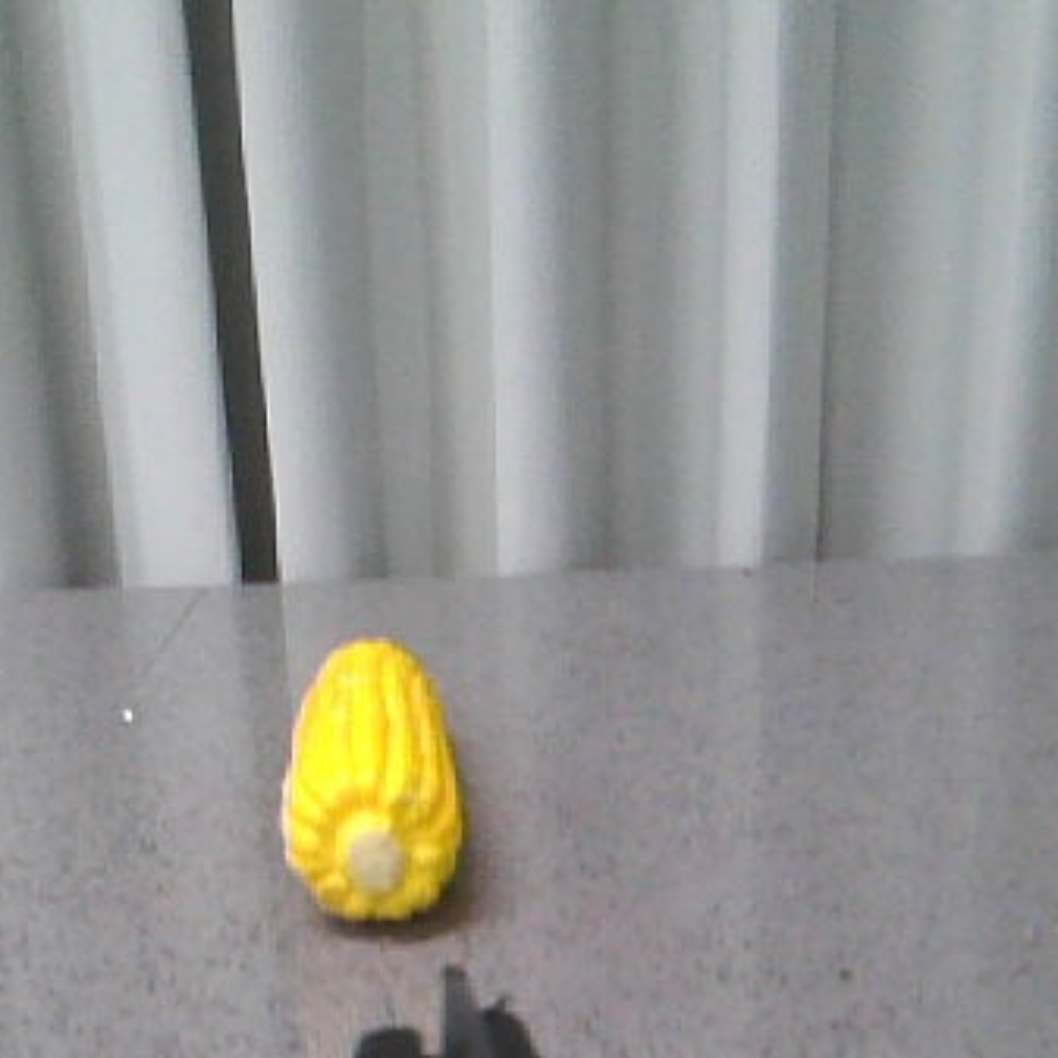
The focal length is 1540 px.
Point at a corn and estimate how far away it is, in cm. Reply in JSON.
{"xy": [372, 783], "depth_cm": 40.4}
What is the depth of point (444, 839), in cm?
40.9
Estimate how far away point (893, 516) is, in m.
0.791
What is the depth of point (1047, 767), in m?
0.506
